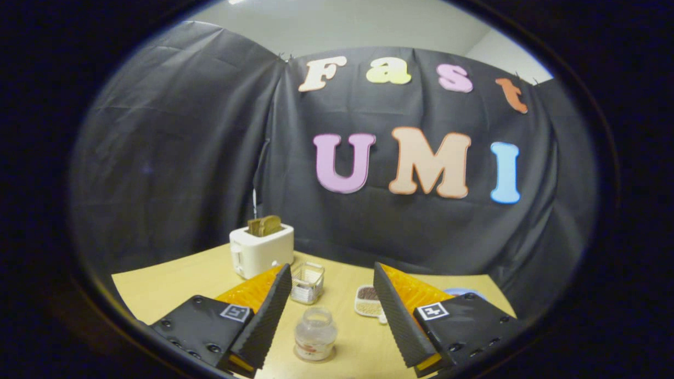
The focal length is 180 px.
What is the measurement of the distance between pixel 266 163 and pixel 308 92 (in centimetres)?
58.3

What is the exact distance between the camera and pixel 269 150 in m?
1.066

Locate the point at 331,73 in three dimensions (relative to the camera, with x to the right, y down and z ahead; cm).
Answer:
(-3.4, -85.0, 91.7)

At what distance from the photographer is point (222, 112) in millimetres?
812

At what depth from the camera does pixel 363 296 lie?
0.424m

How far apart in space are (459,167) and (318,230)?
74.9 cm

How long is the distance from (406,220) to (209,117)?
1.188 m

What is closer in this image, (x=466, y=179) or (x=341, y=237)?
(x=466, y=179)

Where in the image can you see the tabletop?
(168, 283)

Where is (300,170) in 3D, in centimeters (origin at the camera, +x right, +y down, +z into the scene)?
(-19.8, -12.1, 96.1)

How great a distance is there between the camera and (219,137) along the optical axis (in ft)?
2.765

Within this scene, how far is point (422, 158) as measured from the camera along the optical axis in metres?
0.697

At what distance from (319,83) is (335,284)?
3.959ft

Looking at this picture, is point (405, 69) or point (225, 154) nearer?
point (405, 69)

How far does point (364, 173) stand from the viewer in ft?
2.648

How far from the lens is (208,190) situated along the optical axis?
83.8 centimetres

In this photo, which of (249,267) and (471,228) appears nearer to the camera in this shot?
(249,267)

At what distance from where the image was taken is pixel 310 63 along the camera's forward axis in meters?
0.999
